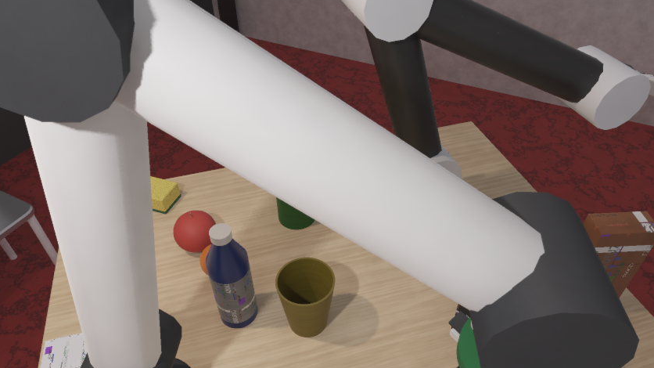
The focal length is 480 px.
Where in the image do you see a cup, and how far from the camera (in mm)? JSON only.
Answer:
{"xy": [305, 290], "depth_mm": 761}

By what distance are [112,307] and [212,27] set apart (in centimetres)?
28.2

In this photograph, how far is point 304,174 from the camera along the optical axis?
282 mm

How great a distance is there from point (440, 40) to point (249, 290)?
45.0 cm

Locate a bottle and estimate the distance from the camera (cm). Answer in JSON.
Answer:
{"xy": [231, 278], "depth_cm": 67.1}

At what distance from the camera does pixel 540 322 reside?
29.4 cm

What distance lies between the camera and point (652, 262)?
203.0 cm

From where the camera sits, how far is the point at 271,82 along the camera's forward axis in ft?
0.901

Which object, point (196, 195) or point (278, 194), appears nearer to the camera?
point (278, 194)

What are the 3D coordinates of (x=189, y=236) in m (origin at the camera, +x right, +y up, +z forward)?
(-0.238, -0.092, 0.825)

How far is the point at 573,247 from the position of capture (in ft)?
1.069

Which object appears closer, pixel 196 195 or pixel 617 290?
pixel 617 290

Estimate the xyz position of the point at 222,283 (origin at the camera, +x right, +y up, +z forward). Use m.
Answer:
(-0.148, -0.140, 0.675)

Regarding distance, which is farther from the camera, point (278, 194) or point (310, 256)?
point (310, 256)

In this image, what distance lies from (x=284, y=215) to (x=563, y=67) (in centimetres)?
51.9

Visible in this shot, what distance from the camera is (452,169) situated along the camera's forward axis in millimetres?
815

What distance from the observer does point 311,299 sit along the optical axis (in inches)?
30.42

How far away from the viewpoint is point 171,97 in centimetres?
26.5

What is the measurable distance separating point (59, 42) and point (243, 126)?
0.100 meters
